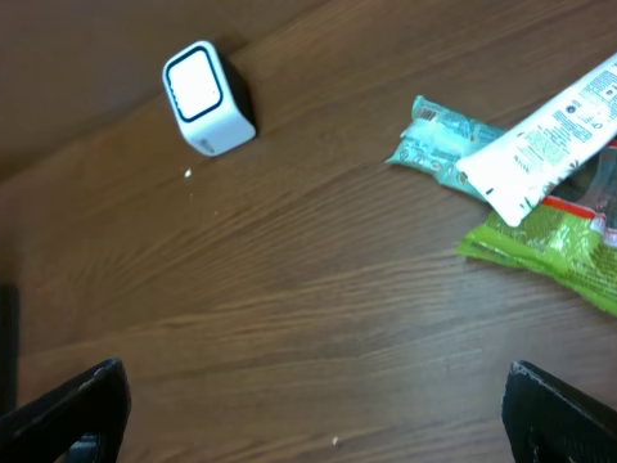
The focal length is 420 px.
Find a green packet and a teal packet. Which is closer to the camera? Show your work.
Green packet: at (576, 242), depth: about 33.4 cm
Teal packet: at (444, 136), depth: about 41.9 cm
Compare the depths: 33.4 < 41.9
Answer: green packet
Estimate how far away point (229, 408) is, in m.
0.501
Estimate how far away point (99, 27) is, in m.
0.566
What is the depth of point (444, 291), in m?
0.418
